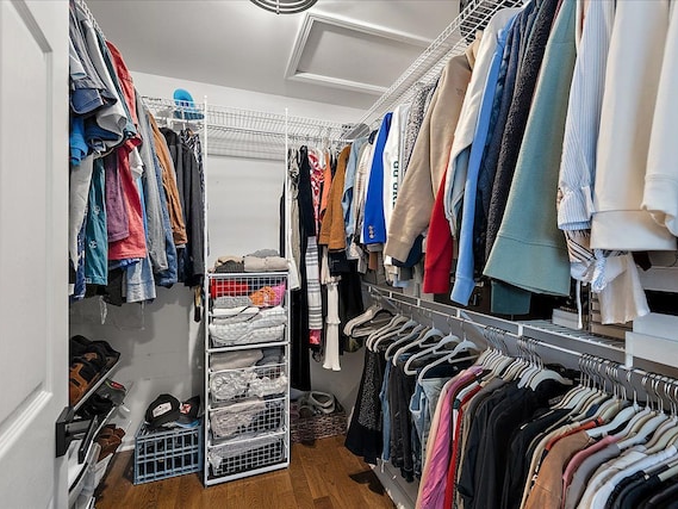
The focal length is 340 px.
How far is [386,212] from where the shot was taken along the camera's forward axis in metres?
1.25

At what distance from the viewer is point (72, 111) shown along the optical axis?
79 cm

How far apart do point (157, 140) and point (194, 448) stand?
63.8 inches

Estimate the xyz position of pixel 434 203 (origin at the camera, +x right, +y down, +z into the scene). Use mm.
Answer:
(271, -145, 963)

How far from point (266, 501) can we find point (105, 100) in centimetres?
178

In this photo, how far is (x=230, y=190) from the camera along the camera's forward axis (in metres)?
2.31

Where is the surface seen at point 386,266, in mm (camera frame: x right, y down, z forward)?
(186, 46, 1321)

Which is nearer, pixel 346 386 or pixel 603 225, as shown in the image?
pixel 603 225

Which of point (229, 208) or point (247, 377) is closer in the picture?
point (247, 377)

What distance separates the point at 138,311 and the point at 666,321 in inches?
92.5

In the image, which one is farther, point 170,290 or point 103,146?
point 170,290

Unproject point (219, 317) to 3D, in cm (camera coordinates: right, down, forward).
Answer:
(-60, 32, 176)

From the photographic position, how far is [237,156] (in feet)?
7.62

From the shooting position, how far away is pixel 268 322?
183cm

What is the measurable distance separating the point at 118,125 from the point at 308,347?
5.04 ft

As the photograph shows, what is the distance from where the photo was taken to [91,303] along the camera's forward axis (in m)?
1.96

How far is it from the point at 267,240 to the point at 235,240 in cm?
21

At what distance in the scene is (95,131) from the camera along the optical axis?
0.86 metres

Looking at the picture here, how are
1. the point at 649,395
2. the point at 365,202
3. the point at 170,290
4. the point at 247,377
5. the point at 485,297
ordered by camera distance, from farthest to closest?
the point at 170,290
the point at 247,377
the point at 365,202
the point at 485,297
the point at 649,395

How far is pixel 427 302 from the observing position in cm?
156

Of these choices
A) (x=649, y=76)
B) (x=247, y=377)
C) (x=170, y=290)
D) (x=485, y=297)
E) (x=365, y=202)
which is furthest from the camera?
(x=170, y=290)

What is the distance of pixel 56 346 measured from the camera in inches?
25.5

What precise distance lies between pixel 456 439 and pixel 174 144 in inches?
72.1
